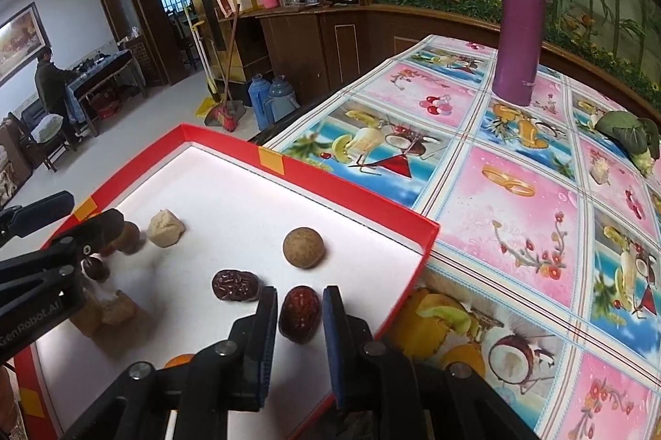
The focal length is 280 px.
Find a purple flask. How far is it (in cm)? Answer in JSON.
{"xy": [519, 83], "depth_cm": 24.7}
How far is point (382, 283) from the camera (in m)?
0.14
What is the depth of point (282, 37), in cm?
128.2
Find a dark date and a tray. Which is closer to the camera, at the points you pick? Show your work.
Dark date: pixel (299, 316), depth ≈ 12.7 cm
Tray: pixel (238, 197), depth ≈ 20.7 cm
Compare the depths: 12.7 < 20.7
Closer: dark date
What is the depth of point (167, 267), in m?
0.17
